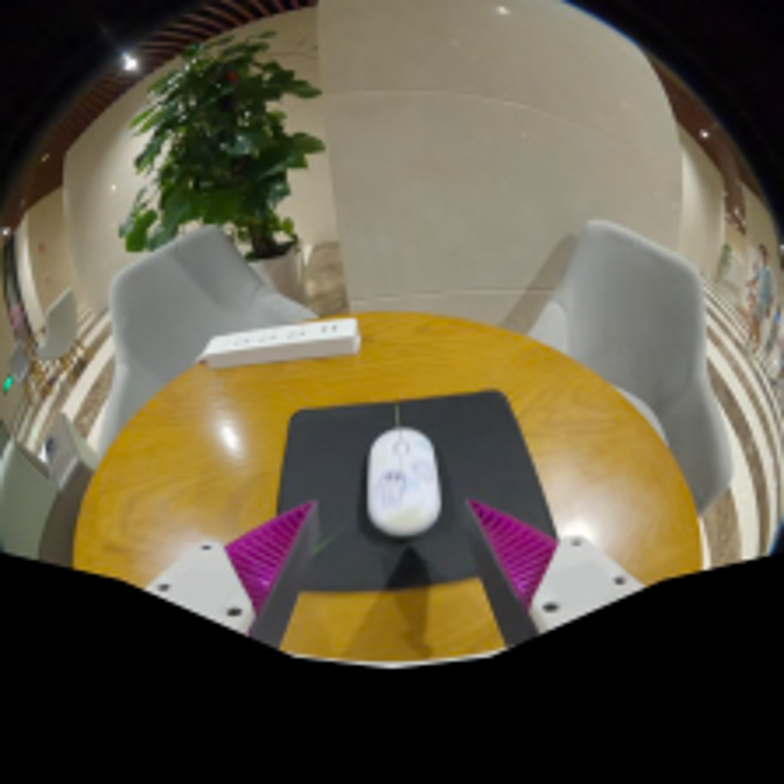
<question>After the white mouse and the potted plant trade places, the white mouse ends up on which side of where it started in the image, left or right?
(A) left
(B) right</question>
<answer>A</answer>
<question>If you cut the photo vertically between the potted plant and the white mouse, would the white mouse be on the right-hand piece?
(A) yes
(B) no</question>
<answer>A</answer>
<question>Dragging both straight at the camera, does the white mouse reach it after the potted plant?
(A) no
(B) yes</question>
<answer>A</answer>
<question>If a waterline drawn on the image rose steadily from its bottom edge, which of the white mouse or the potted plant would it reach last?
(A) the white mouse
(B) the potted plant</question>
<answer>B</answer>
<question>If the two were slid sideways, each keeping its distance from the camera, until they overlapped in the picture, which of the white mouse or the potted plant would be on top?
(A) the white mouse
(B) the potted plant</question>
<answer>A</answer>
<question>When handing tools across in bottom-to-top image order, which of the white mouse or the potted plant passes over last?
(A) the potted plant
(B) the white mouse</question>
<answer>A</answer>
